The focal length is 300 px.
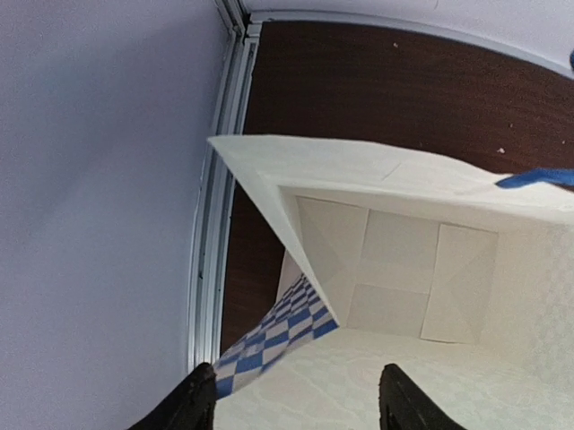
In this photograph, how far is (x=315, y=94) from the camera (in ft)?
1.241

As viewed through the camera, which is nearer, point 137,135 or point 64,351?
point 64,351

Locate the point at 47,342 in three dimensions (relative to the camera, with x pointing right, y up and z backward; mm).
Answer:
(-177, -85, -154)

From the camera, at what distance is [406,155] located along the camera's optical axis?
0.093 meters

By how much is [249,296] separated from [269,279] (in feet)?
0.112

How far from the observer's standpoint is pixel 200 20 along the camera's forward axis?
32.6 cm

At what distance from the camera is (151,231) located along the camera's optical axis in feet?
0.979

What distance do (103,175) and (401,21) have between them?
0.453m

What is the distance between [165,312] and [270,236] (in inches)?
6.38

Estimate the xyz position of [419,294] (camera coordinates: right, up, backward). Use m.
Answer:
(0.154, -0.088, -0.347)

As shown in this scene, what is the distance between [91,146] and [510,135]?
0.499 m

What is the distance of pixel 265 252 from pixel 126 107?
23.0 centimetres

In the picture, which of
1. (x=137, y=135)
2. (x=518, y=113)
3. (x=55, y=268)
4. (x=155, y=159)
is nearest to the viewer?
(x=55, y=268)

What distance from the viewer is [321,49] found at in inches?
15.05

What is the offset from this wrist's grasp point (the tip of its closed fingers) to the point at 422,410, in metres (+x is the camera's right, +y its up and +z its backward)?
(0.029, 0.008, 0.035)

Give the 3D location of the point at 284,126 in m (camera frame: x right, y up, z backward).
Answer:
(-0.014, 0.127, -0.380)

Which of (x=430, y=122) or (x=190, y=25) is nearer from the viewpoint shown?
(x=190, y=25)

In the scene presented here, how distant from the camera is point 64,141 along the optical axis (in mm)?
165

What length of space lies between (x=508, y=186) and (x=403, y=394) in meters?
0.080

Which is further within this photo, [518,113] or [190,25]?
[518,113]

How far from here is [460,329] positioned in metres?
0.337

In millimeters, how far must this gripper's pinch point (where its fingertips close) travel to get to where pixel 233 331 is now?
300

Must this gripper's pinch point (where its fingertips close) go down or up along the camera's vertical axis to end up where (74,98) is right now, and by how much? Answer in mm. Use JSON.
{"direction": "up", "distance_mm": 144}

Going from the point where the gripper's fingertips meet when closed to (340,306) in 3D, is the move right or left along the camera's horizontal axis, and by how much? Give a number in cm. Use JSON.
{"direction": "right", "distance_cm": 5.4}

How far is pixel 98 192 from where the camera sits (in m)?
0.211

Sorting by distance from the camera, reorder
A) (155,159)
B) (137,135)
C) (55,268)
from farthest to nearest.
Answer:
(155,159) → (137,135) → (55,268)

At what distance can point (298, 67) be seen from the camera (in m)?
0.383
